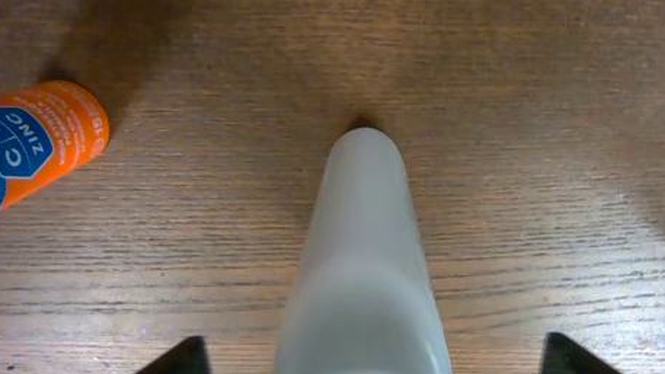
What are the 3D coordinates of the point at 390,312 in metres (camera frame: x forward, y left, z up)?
(0.082, -0.010, -0.022)

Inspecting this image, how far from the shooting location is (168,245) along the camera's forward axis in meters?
0.183

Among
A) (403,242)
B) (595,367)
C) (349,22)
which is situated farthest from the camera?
(349,22)

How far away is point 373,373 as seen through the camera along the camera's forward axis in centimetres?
7.3

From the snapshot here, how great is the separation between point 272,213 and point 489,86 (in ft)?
0.287

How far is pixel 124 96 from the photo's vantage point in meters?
0.164

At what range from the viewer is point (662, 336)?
0.587 ft

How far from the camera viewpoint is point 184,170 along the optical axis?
17.2 cm

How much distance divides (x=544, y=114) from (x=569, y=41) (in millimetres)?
24

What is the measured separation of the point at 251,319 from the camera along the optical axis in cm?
19.2

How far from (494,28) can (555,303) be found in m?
0.108

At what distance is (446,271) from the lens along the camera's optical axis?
0.581 ft

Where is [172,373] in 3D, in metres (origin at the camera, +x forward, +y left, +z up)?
(0.080, 0.026, -0.031)

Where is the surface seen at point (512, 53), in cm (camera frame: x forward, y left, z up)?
(14.7, -5.8, 4.3)

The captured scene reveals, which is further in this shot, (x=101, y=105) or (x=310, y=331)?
(x=101, y=105)

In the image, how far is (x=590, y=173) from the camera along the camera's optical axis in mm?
158

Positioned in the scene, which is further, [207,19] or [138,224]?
[138,224]

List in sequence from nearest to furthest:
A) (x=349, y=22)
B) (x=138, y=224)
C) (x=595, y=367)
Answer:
(x=595, y=367), (x=349, y=22), (x=138, y=224)

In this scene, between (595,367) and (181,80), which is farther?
(181,80)

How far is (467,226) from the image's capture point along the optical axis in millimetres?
170

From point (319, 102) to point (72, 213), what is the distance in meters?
0.101

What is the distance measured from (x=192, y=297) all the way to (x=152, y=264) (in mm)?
20

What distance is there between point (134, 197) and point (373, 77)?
96mm
